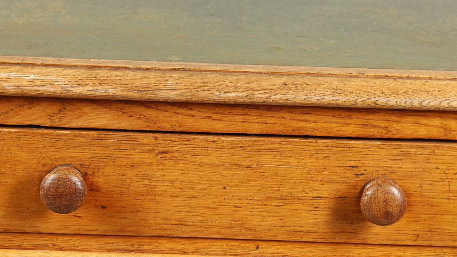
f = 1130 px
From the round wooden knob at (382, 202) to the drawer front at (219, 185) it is 15.4 cm.
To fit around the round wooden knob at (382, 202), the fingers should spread 4.5 cm.
